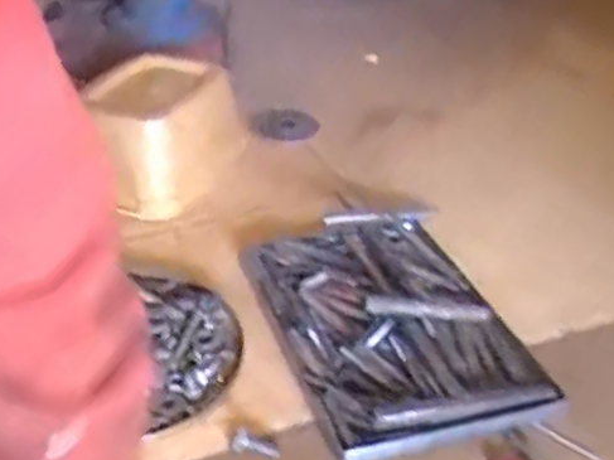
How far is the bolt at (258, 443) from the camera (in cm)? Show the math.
Endpoints: (230, 439), (279, 447)
Physical size ~ 3.3 cm
Size in pixels = sqrt((279 - 230)**2 + (447 - 439)**2) = 50 px
Focal length ~ 790 px
Depth = focal length * physical size / size in pixels = 790 * 3.3 / 50 = 52.1 cm
